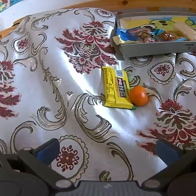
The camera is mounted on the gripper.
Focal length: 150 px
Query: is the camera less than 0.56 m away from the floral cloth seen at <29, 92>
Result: Yes
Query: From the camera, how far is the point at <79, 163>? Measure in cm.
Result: 19.5 cm
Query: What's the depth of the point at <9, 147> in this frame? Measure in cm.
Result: 18.3 cm
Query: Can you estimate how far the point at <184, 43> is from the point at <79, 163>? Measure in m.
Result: 0.333 m
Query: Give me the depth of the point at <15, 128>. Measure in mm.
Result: 212 mm
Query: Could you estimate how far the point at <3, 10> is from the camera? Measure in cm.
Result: 57.6 cm
